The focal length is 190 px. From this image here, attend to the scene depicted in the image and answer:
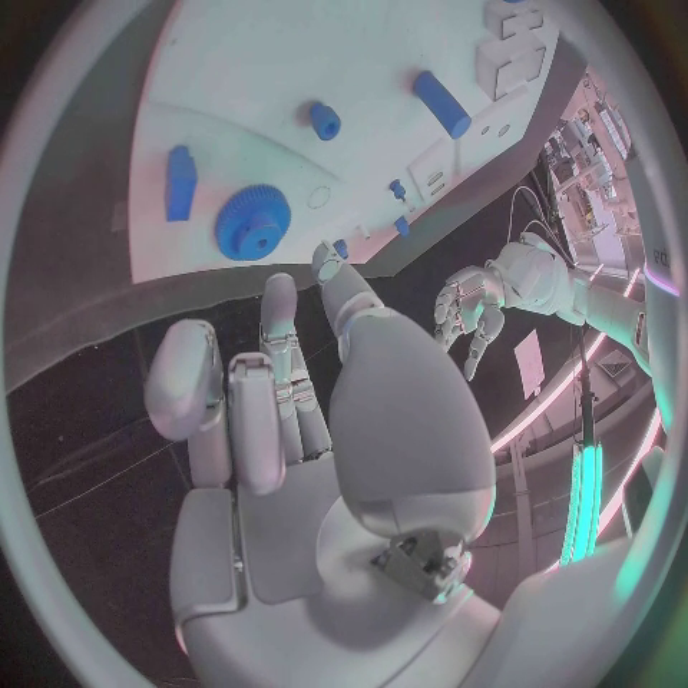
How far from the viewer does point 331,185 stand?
0.15 meters

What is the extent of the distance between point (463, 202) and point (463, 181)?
0.14m

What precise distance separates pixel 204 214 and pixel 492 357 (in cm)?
129.0

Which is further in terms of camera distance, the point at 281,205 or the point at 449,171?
the point at 449,171

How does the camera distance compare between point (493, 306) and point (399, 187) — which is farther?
point (493, 306)

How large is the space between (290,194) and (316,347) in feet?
2.74

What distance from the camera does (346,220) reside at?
0.726 feet

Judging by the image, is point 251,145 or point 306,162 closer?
point 251,145

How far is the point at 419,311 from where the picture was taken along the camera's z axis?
3.048ft

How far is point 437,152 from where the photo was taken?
0.518 feet

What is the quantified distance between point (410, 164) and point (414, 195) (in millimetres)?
85

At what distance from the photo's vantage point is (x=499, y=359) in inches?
35.73

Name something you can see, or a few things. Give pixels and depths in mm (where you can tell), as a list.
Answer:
- board (258,73)
- gear (252,221): 115 mm

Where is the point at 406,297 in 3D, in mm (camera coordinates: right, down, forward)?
(347, -186, 936)

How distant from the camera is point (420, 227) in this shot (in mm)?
396

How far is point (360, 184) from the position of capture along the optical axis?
17.1 centimetres

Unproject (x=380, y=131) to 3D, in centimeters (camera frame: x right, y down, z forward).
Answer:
(3.3, -13.1, 11.3)

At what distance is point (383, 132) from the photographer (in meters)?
0.12
